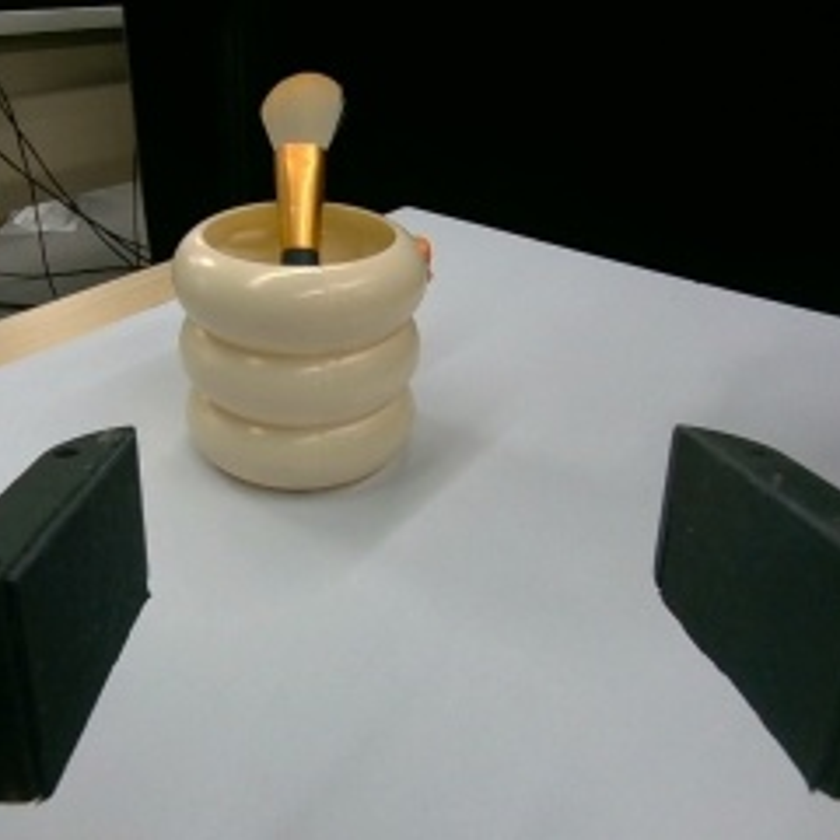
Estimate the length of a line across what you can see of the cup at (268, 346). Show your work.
True span: about 9.8 cm
Edges: (180, 346), (418, 346)
Span in pixels = 418 - 180 = 238 px
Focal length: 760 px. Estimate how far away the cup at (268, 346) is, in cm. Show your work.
Distance = focal length * true span / span in pixels = 760 * 9.8 / 238 = 31.3 cm
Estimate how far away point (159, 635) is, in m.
0.26
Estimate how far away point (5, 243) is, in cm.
240.2
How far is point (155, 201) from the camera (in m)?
1.64
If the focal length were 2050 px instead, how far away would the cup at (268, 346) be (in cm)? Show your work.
Distance = focal length * true span / span in pixels = 2050 * 9.8 / 238 = 84.4 cm
